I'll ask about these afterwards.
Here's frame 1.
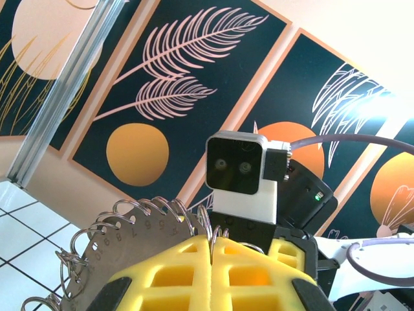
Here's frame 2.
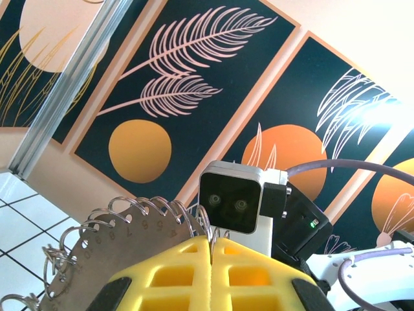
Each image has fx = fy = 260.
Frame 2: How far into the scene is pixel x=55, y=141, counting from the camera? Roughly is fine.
723 mm.
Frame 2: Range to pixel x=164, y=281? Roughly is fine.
72 mm.
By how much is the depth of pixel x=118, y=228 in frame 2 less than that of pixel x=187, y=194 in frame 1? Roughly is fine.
597 mm.
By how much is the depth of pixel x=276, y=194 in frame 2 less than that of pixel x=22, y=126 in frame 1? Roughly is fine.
475 mm.
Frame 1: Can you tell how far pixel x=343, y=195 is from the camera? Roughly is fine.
688 mm.
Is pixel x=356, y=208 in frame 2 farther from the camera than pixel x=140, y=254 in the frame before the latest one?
Yep.
